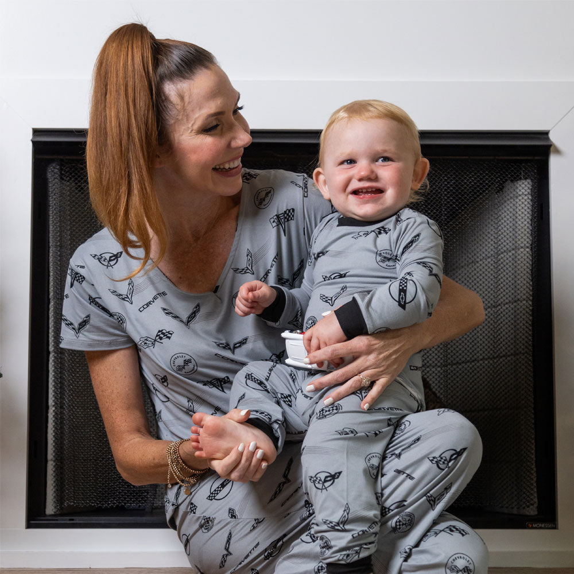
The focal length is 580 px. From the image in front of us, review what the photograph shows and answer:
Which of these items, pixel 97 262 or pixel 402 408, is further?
pixel 97 262

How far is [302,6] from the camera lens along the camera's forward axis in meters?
1.42

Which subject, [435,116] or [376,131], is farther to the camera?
[435,116]

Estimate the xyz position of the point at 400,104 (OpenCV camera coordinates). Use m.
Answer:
(0.28, -0.44, 1.43)

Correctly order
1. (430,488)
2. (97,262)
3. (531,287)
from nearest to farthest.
1. (430,488)
2. (97,262)
3. (531,287)

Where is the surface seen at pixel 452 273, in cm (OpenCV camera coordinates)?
(43, -4, 152)

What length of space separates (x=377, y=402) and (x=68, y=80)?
1076 millimetres

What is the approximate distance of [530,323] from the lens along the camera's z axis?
4.91ft

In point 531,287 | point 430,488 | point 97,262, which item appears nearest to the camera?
point 430,488

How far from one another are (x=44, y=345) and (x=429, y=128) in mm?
1117

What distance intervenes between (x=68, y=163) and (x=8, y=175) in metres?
0.15

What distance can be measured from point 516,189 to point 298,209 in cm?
62

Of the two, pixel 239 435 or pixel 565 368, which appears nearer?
pixel 239 435

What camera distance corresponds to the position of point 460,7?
1.42 m

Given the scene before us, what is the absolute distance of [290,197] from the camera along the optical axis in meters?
1.26

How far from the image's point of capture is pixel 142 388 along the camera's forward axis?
4.66ft

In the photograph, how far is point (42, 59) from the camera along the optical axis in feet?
4.71

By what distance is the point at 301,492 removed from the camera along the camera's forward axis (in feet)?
3.67

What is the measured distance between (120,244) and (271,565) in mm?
710

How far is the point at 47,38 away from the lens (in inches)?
56.2

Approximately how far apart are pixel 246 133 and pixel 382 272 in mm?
388

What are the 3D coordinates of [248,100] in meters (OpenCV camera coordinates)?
(-0.09, -0.46, 1.44)

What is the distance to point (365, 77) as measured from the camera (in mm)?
1441
